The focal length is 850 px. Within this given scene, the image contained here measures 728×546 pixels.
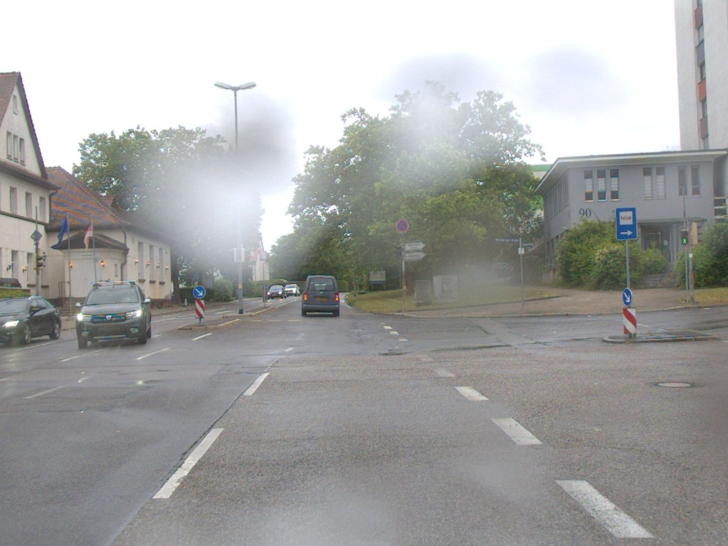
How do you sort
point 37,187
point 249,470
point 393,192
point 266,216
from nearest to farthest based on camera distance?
point 249,470, point 393,192, point 37,187, point 266,216

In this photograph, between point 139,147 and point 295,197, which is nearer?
point 295,197

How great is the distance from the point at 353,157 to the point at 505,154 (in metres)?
23.8

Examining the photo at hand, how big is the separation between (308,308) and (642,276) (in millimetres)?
19872

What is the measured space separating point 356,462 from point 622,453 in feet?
7.95

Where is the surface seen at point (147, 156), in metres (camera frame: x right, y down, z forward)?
(-18.01, -9.21, 71.15)

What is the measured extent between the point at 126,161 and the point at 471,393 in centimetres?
5980

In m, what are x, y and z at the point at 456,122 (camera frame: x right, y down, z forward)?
(8.09, -12.59, 74.60)

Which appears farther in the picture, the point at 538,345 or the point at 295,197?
the point at 295,197

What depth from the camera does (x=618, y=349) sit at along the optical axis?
1865 cm

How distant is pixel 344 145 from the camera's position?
206 ft

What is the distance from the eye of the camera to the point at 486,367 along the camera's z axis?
50.8ft

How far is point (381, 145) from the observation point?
193 feet

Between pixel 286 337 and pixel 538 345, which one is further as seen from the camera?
pixel 286 337

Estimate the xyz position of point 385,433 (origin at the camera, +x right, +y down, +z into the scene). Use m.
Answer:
(0.22, 1.59, 8.85)

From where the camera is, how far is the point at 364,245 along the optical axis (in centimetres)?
5789

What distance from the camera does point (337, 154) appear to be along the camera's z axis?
59.7 meters

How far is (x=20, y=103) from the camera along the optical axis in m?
51.8

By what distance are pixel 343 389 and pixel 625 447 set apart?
18.4 ft

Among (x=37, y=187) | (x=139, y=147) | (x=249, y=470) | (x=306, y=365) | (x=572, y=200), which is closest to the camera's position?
(x=249, y=470)

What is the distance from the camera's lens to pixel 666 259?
48713 millimetres

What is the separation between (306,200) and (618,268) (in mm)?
24771

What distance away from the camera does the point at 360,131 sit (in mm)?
63288
